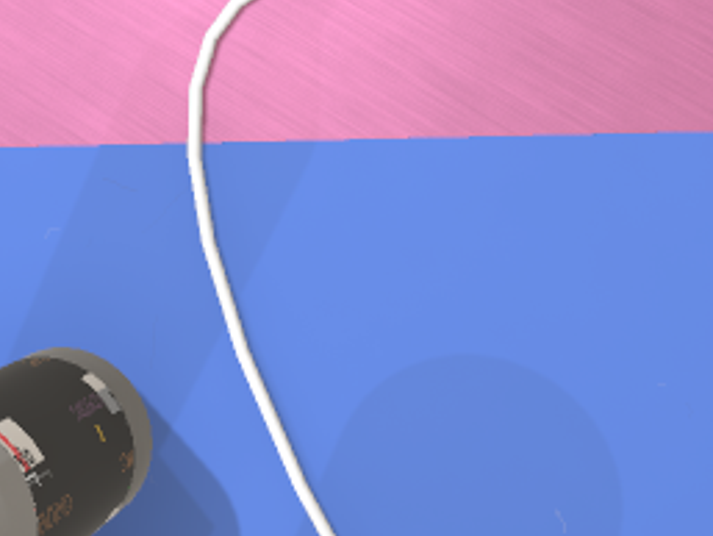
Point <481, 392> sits 39.7cm from the camera.
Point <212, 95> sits 40.2cm from the camera.
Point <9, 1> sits 41.1cm from the camera.
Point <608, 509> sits 39.5cm from the camera.
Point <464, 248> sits 39.2cm from the camera.
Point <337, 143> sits 39.6cm from the camera.
